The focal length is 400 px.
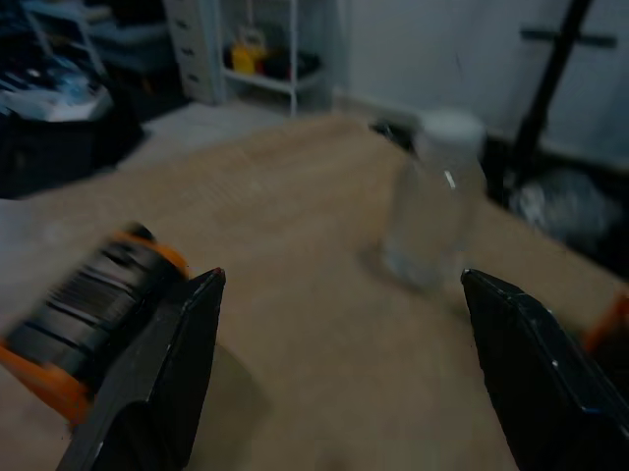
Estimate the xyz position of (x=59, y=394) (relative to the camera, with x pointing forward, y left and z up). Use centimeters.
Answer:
(14.4, 9.5, -5.8)

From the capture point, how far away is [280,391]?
0.209 metres

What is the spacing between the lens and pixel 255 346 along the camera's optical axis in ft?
0.756

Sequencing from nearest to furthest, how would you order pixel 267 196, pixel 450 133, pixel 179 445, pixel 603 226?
1. pixel 179 445
2. pixel 450 133
3. pixel 267 196
4. pixel 603 226

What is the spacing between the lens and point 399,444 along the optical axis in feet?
0.613

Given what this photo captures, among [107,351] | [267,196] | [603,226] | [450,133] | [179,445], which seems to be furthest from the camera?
[603,226]

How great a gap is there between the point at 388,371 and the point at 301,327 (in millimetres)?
59

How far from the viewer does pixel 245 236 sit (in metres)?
0.310

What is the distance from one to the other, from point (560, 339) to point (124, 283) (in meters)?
0.169

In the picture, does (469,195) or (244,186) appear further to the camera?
(244,186)

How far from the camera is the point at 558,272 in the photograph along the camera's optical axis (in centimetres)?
28.2

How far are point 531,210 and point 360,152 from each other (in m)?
0.887

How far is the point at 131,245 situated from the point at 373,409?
14.9 centimetres

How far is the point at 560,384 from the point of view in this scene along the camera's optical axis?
0.067 metres

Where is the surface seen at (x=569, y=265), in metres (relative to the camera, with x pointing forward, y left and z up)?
(0.287, -0.189, -0.020)

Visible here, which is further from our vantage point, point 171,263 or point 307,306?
point 307,306

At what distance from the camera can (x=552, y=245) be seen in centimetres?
30.5

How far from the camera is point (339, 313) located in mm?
251

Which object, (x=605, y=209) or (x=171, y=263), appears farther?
(x=605, y=209)

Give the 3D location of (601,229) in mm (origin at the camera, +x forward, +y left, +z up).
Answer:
(1001, -744, 24)

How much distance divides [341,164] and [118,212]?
21.4 cm

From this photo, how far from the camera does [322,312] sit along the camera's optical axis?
0.825 ft

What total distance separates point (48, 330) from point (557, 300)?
0.293 meters
